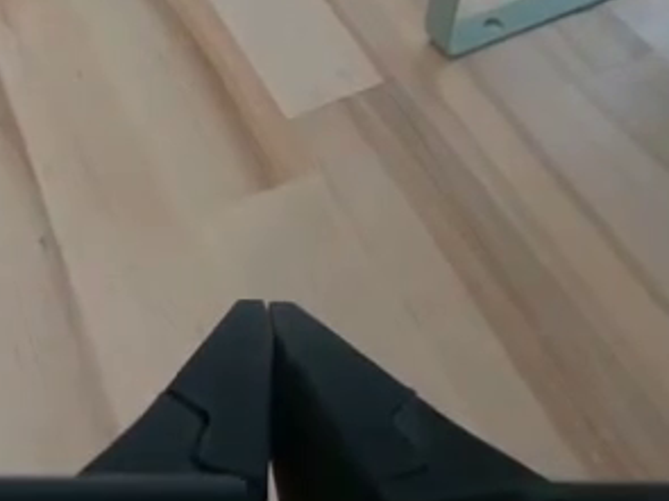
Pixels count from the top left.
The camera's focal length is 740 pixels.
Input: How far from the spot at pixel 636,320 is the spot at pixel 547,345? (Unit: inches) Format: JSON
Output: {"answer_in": 1.1}
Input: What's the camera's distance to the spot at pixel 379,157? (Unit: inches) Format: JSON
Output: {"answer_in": 10.4}
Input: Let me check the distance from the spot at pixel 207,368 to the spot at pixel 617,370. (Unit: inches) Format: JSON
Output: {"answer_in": 6.9}
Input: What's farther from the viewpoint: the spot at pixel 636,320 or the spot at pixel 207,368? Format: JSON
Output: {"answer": "spot at pixel 636,320"}
